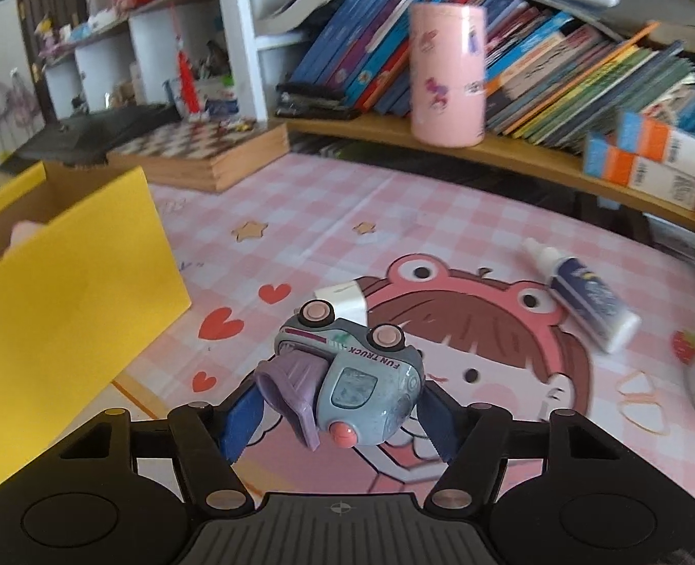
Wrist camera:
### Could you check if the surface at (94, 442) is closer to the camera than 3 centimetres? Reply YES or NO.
NO

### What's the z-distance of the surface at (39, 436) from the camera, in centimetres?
17.1 centimetres

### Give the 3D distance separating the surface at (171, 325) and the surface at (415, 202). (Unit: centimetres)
25.7 centimetres

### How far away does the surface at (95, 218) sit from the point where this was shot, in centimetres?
18.7 centimetres

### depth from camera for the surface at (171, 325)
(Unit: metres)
0.263 metres

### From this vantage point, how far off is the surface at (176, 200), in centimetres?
42.9 centimetres

